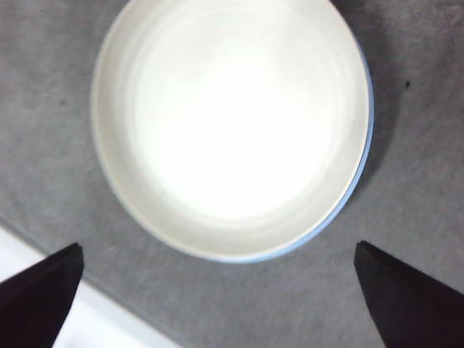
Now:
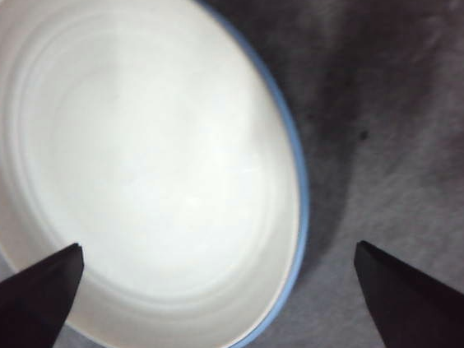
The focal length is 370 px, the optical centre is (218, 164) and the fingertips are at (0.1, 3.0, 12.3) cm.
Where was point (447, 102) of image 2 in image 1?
out of view
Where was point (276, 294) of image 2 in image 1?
[336, 202]
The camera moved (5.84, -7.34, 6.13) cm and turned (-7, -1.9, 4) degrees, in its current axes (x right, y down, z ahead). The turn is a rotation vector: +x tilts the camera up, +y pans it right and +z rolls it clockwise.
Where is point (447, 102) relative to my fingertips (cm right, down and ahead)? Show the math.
In image 1: out of view, so can't triangulate
Estimated depth ~ 14.1 cm
Right of the camera = (x - centre x) * depth / focal length = (447 - 218) * 14.1 / 370 = 8.7 cm
Down from the camera = (y - centre y) * depth / focal length = (102 - 164) * 14.1 / 370 = -2.4 cm
Offset = (right, down, depth) - fingertips = (8.7, -2.4, 14.1) - (0.1, 3.0, 12.3) = (8.6, -5.4, 1.8) cm
Between the fingers? no
